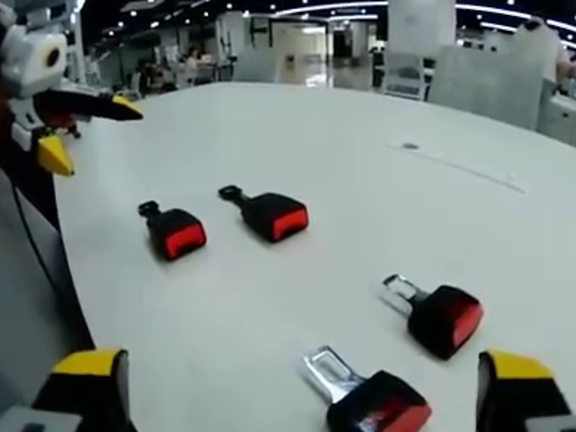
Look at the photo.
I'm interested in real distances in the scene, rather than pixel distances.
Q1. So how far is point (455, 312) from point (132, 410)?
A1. 23.7 cm

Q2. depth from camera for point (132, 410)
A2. 16.1 cm

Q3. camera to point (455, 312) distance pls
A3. 19.0 cm

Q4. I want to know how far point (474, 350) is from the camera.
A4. 19.0 cm

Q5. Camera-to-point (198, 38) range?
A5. 552.8 cm

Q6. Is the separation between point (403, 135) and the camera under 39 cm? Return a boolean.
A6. False

